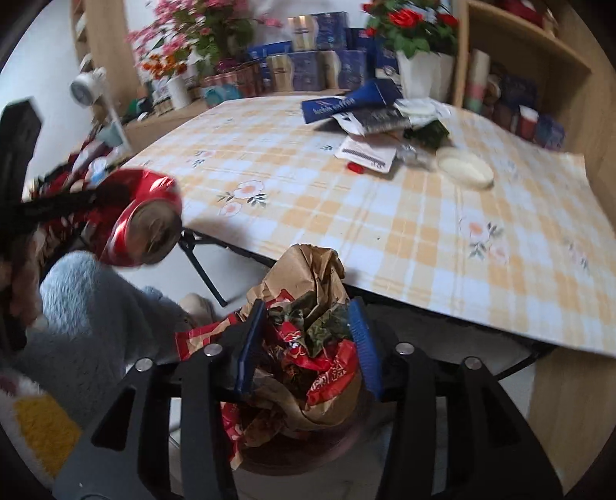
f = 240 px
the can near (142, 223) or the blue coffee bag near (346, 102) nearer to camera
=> can
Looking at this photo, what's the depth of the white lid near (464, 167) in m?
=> 0.286
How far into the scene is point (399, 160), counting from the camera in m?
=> 0.306
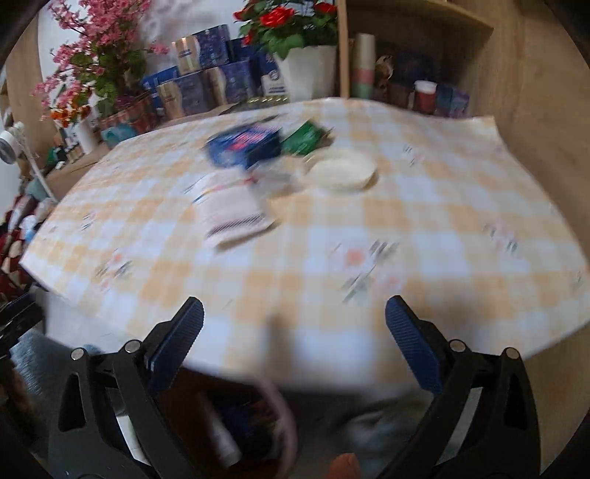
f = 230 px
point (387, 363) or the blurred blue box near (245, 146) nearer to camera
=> point (387, 363)
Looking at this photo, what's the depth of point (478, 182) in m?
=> 0.265
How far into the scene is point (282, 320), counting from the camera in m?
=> 0.162
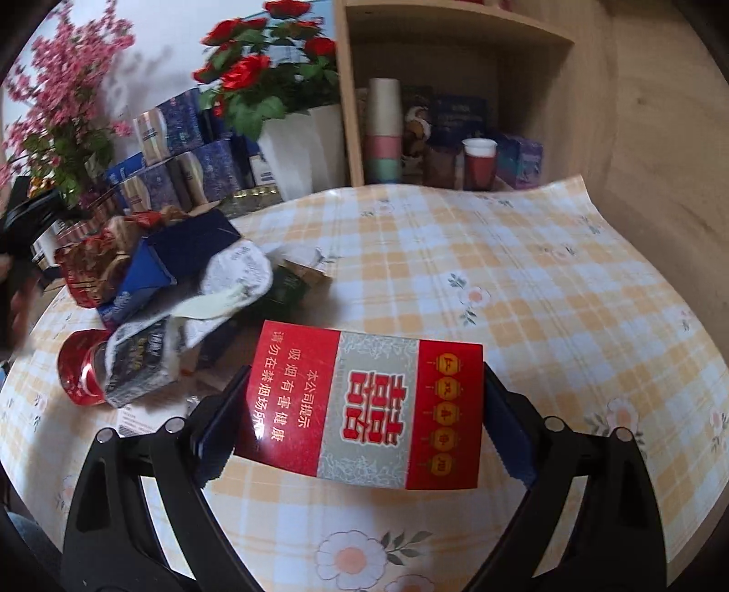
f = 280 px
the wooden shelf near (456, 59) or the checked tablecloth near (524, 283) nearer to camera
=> checked tablecloth
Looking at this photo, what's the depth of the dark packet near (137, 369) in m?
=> 0.128
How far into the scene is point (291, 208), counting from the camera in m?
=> 0.454
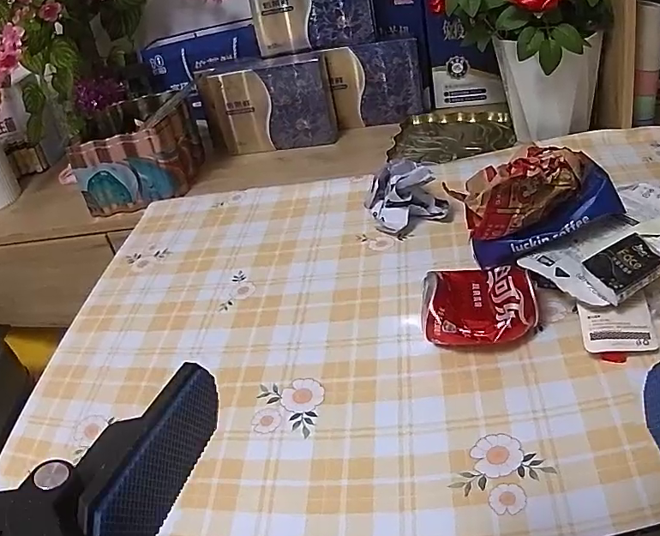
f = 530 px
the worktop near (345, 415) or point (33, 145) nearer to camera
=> worktop near (345, 415)
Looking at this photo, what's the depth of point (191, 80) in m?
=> 0.964
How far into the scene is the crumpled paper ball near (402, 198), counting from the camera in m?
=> 0.592
